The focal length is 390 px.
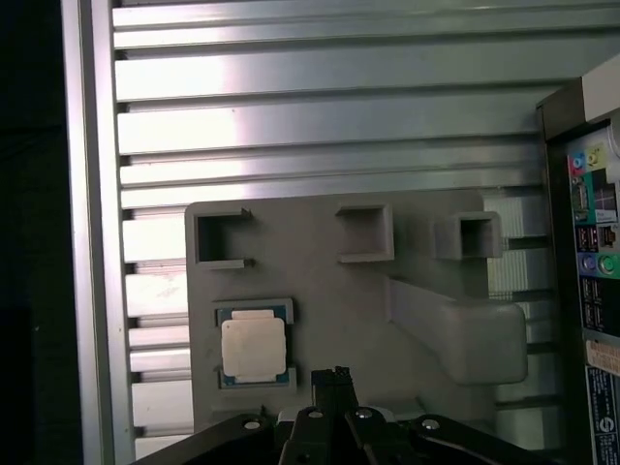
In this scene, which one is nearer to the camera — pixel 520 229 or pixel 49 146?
pixel 520 229

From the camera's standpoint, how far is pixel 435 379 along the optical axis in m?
0.28

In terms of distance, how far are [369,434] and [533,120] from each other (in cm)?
28.2

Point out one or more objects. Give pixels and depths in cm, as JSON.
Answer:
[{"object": "fixture", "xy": [320, 310], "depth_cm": 27.7}, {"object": "cpu", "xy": [254, 347], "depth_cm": 26.0}]

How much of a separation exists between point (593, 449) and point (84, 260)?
0.39m

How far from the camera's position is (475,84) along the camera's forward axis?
28.9 cm

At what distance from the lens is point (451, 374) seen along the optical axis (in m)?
0.14

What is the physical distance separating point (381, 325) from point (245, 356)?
9.8cm

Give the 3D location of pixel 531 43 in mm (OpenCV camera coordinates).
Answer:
(171, -148, 291)

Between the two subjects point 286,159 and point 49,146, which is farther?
point 49,146

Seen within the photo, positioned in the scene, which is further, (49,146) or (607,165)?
(49,146)

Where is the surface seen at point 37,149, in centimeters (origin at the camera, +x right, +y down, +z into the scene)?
(-79.5, -25.5, 111.6)

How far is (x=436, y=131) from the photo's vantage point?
0.29 metres

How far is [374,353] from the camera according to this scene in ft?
0.91

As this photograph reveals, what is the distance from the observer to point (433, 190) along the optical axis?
0.28 meters

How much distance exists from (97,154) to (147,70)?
0.07 meters

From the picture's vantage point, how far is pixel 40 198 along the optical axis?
1118 millimetres

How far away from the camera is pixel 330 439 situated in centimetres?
9.8
